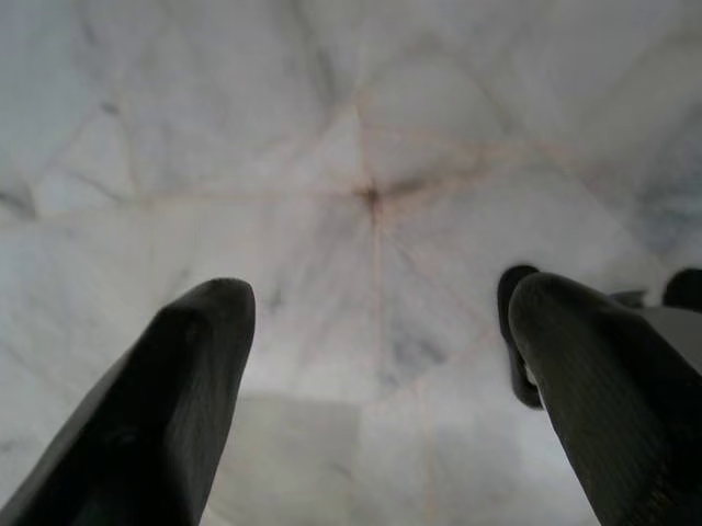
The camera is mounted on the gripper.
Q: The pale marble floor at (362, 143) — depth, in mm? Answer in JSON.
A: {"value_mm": 670}
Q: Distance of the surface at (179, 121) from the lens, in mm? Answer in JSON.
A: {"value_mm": 790}
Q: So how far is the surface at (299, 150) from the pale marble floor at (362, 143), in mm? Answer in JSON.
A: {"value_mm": 100}
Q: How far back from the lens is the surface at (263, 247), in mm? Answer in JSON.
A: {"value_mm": 708}
